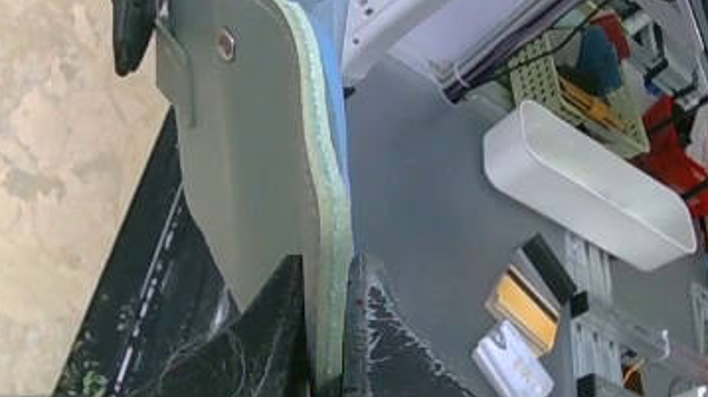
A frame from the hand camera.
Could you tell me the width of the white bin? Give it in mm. Around 120 mm across.
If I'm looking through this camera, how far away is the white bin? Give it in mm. About 1004 mm from the camera.
